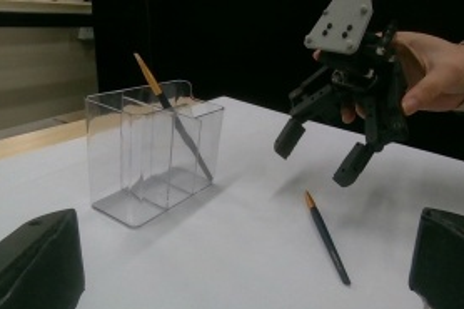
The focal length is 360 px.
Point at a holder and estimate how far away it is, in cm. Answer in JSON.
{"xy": [152, 144], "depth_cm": 28.5}
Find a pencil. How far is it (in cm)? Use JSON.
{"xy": [317, 219], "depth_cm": 35.0}
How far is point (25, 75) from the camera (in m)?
1.520
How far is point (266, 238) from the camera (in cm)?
32.3
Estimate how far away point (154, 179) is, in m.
0.305
